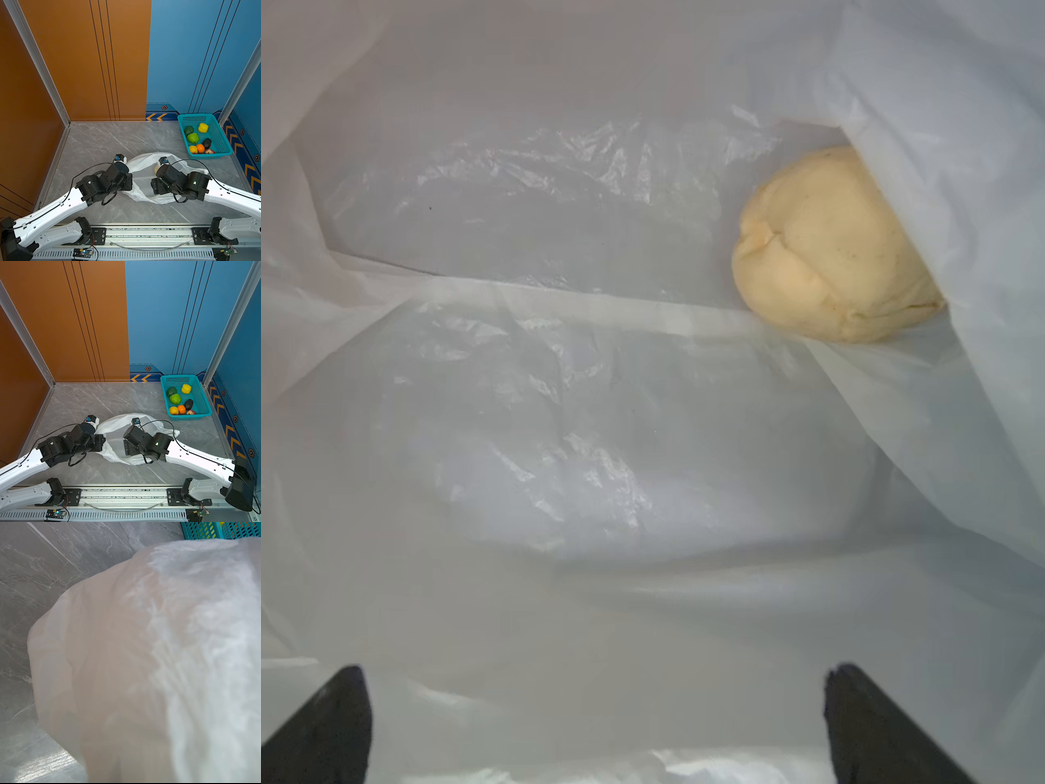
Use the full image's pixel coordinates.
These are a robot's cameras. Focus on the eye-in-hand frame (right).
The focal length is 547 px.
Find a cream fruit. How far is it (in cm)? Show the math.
Position in the image: (835, 249)
Opposite edges: (771, 178), (870, 343)
Span in the image = √((870 - 771)² + (343 - 178)²) = 192 px
Actual span ≈ 6.9 cm
Distance from the camera = focal length · actual span / span in the image = 547 · 6.9 / 192 = 19.7 cm
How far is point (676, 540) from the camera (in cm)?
24.3
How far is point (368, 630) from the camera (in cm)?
26.4
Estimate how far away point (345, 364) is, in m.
0.282
